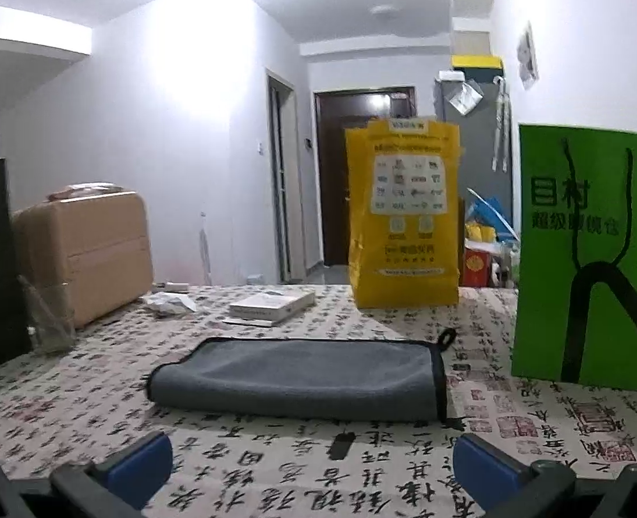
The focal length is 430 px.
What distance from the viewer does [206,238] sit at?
10.233 feet

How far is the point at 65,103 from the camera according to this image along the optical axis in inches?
127.37

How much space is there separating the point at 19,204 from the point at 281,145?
268.8 centimetres

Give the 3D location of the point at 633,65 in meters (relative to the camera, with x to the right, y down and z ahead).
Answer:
(0.862, -0.591, 0.882)

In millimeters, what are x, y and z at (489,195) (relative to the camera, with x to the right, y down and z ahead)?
(1253, -501, 3014)

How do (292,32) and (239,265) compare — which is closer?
(239,265)

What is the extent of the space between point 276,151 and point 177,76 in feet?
4.209

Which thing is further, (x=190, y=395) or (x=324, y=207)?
(x=324, y=207)

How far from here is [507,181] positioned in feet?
9.733

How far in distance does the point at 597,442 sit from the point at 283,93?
4419 millimetres

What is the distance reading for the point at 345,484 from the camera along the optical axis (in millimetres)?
270

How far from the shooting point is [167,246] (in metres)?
3.186

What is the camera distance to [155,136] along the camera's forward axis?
308.2 centimetres

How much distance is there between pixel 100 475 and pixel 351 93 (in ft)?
16.743

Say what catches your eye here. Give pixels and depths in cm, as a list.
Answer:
- tablecloth [548,443]: 29.1 cm
- green bag [593,258]: 37.1 cm

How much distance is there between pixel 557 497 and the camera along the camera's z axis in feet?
0.216

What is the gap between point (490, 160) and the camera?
298.7 centimetres

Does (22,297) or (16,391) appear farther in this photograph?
(22,297)
